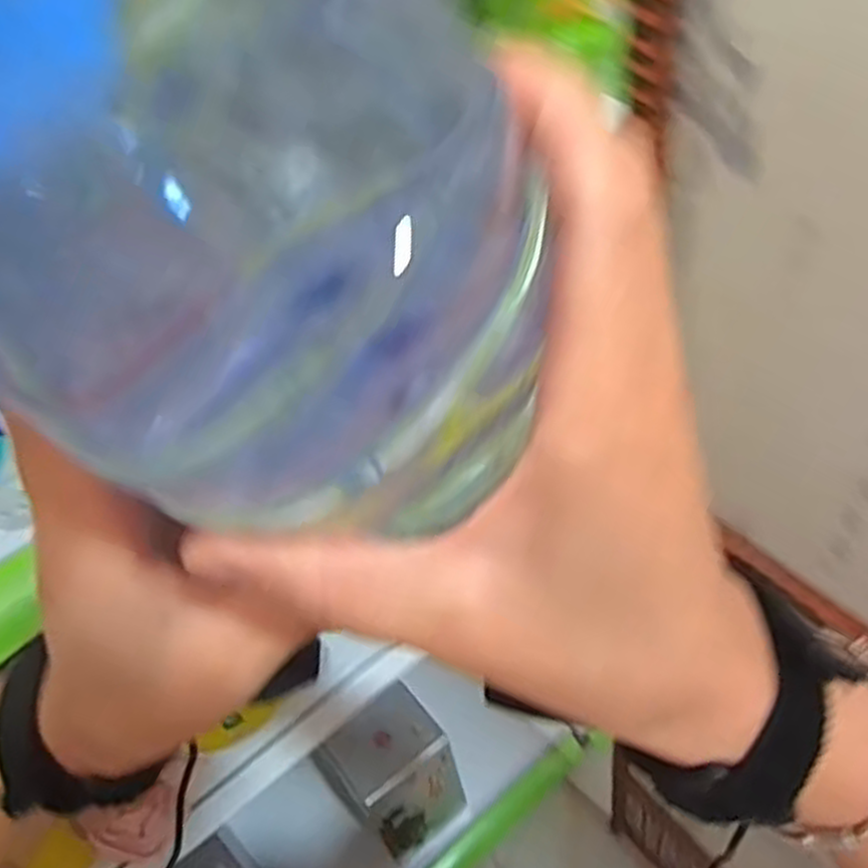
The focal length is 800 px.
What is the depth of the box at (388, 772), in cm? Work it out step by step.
Edge pixels: (350, 717), (444, 827)
True span: about 21.4 cm
Span in pixels = sqrt((444 - 350)^2 + (827 - 717)^2) = 145 px
Distance = focal length * true span / span in pixels = 800 * 21.4 / 145 = 118.1 cm
